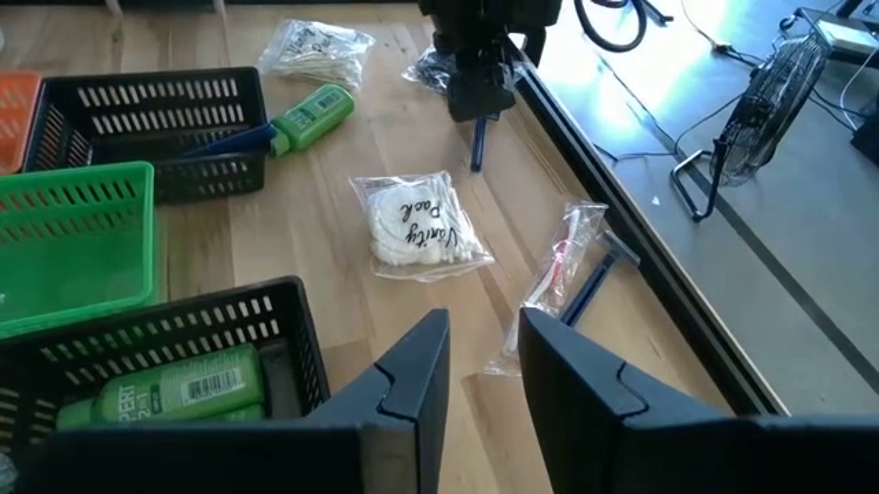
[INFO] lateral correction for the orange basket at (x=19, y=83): left
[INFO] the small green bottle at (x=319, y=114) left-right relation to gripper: left
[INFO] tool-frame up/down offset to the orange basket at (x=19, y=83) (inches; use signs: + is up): 2
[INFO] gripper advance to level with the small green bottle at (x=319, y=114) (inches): 13
